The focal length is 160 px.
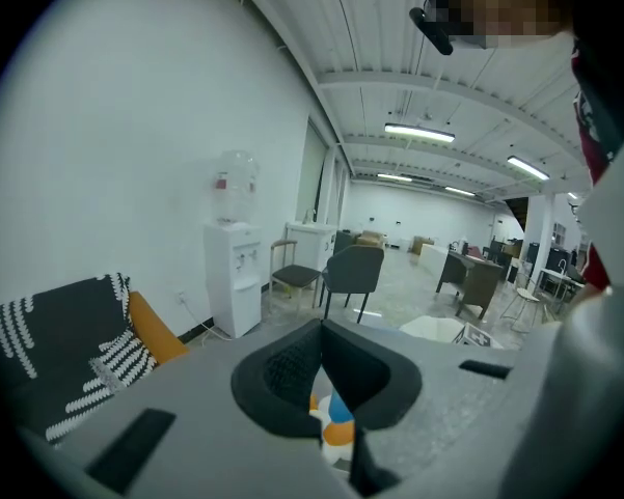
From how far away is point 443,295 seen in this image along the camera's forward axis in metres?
2.08

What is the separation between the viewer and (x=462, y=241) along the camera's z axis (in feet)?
5.45

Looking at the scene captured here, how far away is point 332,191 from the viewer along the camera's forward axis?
159.87 inches

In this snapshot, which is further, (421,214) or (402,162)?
(421,214)

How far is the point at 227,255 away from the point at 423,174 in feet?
17.66

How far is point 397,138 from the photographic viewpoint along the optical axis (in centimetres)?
266.1

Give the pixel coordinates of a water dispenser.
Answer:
(235, 262)

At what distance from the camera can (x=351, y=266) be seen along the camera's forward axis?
3.468 ft

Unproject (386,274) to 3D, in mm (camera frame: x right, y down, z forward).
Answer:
(1443, 490, 2829)

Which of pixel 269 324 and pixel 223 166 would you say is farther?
pixel 269 324

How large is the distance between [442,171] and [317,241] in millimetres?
4703

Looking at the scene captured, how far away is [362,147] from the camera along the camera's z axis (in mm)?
3453

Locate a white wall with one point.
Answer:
[138, 137]

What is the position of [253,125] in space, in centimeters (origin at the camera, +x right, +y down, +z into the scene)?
(-48.9, -102.6, 104.1)

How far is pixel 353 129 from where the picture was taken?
2695mm

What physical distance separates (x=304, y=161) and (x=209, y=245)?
2.06m

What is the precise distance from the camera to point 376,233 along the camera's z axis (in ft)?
13.75

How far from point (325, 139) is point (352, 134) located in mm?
716

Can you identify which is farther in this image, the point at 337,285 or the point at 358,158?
the point at 358,158
